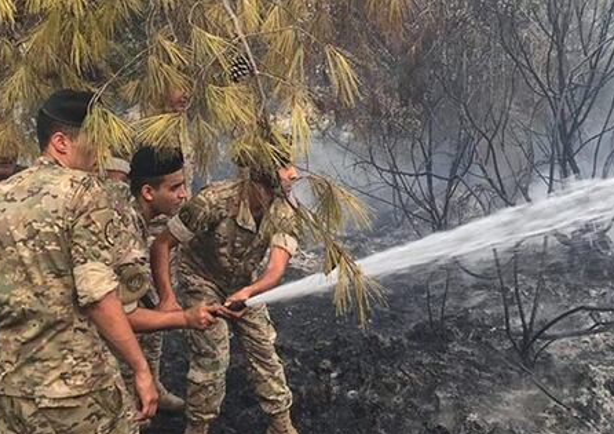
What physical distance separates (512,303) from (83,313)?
3.90 meters

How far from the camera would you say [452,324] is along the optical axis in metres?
5.00

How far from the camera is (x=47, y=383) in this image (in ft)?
6.97

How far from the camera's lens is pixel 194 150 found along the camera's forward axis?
2.64m

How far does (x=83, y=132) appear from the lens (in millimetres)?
2245

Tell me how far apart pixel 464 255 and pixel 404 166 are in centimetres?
371

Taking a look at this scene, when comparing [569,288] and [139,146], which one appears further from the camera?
[569,288]

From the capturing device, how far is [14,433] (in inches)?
86.8

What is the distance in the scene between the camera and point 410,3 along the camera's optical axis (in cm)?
433

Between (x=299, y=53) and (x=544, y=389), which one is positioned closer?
(x=299, y=53)

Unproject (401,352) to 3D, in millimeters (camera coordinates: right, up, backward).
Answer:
(579, -835, -4534)

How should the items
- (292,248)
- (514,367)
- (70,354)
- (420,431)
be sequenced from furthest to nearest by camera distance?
(514,367)
(420,431)
(292,248)
(70,354)

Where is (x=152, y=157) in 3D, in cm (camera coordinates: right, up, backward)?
(-62, 24, -282)

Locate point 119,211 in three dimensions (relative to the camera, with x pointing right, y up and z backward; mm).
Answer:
(-588, 17, -2194)

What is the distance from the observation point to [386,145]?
5789mm

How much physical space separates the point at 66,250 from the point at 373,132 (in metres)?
4.31

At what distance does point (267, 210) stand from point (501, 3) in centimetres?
369

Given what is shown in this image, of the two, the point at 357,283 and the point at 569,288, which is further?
the point at 569,288

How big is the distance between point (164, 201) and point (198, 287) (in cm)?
62

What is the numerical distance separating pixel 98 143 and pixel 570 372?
3.19 m

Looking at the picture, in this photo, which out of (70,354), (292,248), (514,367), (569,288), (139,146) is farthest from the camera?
(569,288)

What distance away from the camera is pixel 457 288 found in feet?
19.2

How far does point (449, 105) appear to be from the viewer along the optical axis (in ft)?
22.4
